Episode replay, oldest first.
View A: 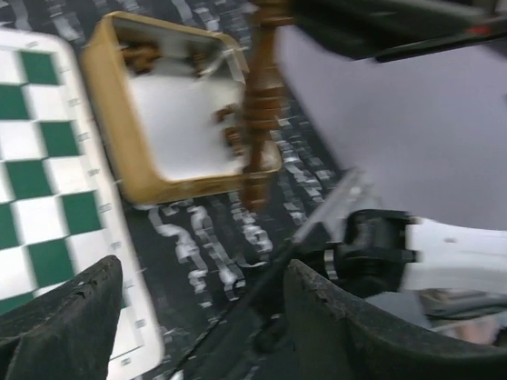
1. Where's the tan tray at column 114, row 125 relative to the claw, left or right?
left
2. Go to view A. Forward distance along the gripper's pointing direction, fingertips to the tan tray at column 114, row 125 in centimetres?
23.4
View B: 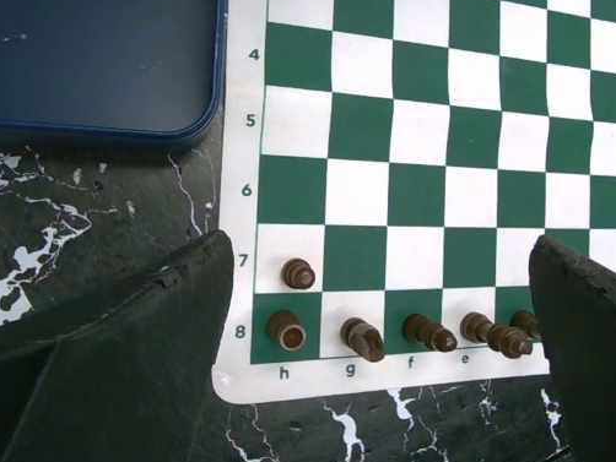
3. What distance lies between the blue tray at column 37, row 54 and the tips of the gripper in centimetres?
20.5
